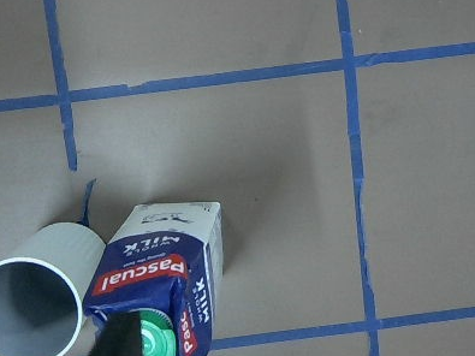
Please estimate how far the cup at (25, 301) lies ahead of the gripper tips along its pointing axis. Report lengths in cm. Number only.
29.4
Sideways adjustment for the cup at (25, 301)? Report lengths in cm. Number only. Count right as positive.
-21.4
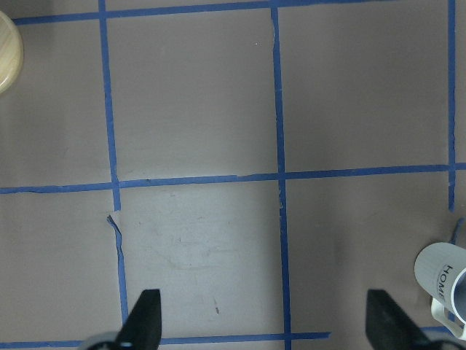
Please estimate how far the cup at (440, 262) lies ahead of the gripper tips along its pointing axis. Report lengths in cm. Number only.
27.2
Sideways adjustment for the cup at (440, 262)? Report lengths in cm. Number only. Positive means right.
25.7
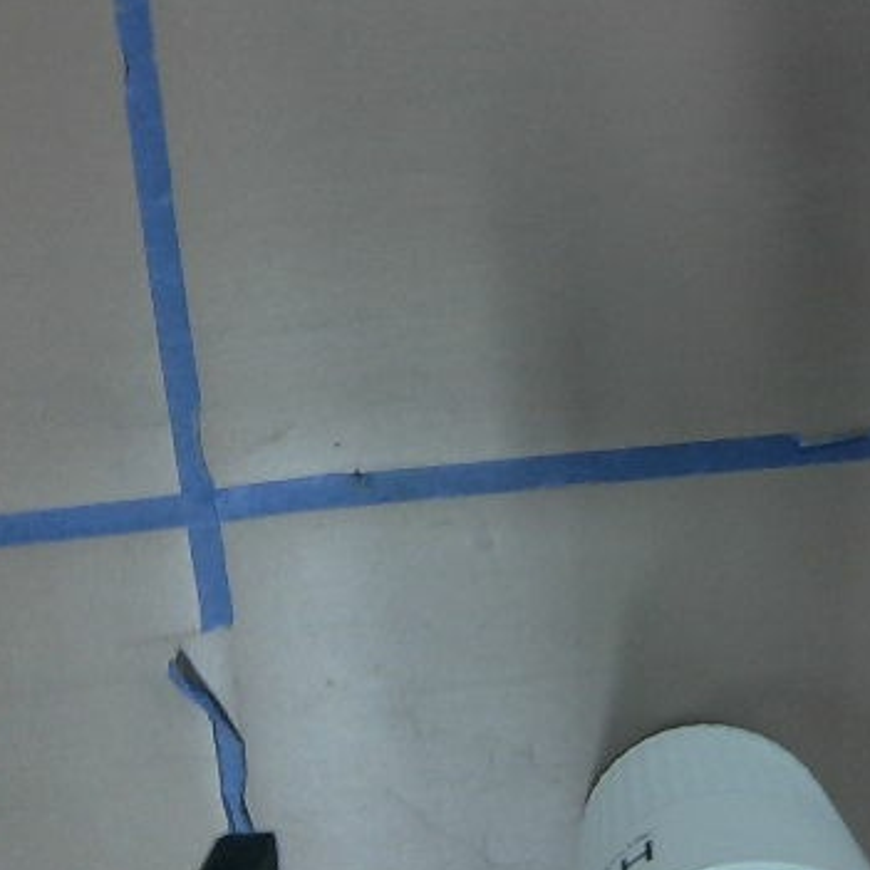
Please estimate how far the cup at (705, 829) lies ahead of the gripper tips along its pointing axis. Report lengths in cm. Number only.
9.5
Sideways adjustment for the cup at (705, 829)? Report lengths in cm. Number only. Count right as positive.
2.6
